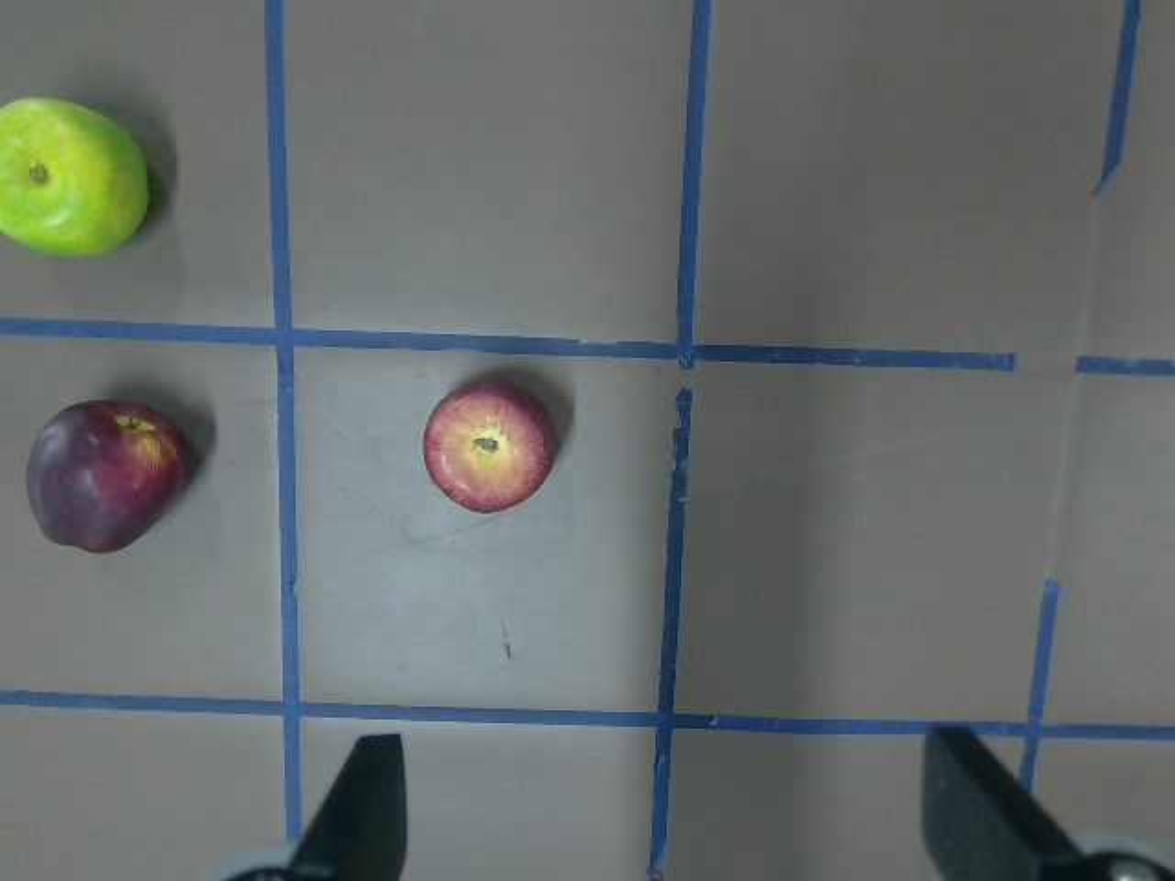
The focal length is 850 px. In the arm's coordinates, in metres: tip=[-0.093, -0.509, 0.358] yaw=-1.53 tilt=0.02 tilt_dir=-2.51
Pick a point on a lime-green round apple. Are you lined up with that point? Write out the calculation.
Lime-green round apple: pixel (70, 164)
Going straight down, the gripper lands at: (611, 462)
Offset right in the picture ~ -0.275 m
Offset up in the picture ~ 0.169 m
Picture right, in the arm's axes = (cos(yaw), sin(yaw)) = (cos(-1.53), sin(-1.53)) = (0.041, -0.999)
Picture up, in the arm's axes = (-sin(yaw), cos(yaw)) = (0.999, 0.041)
Move = offset right * picture right + offset up * picture up = -0.275 * (0.041, -0.999) + 0.169 * (0.999, 0.041) = (0.158, 0.282) m
New position = tip + move = (-0.093, -0.509) + (0.158, 0.282) = (0.065, -0.227) m
Length of the move = sqrt(0.158**2 + 0.282**2) = 0.323 m
Lined up (within 0.02 m)? 0.323 >= 0.02, so no
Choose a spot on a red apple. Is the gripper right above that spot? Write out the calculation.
Red apple: pixel (107, 459)
Going straight down, the gripper lands at: (611, 462)
Offset right in the picture ~ -0.271 m
Offset up in the picture ~ 0.016 m
Picture right, in the arm's axes = (cos(yaw), sin(yaw)) = (cos(-1.53), sin(-1.53)) = (0.041, -0.999)
Picture up, in the arm's axes = (-sin(yaw), cos(yaw)) = (0.999, 0.041)
Move = offset right * picture right + offset up * picture up = -0.271 * (0.041, -0.999) + 0.016 * (0.999, 0.041) = (0.005, 0.271) m
New position = tip + move = (-0.093, -0.509) + (0.005, 0.271) = (-0.088, -0.238) m
Length of the move = sqrt(0.005**2 + 0.271**2) = 0.271 m
Lined up (within 0.02 m)? 0.271 >= 0.02, so no
